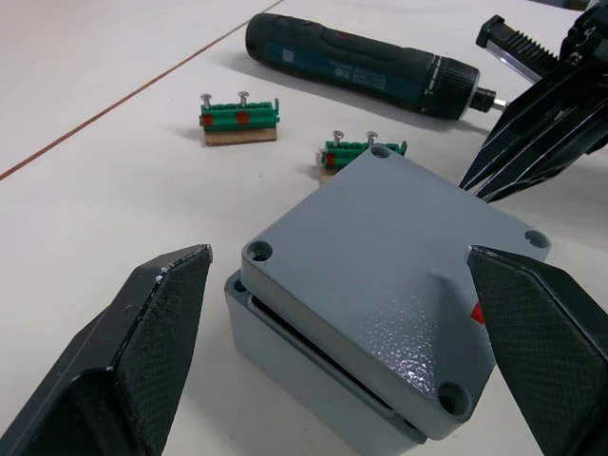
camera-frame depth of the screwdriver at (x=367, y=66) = 26.0 centimetres
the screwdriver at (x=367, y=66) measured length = 17.0 centimetres
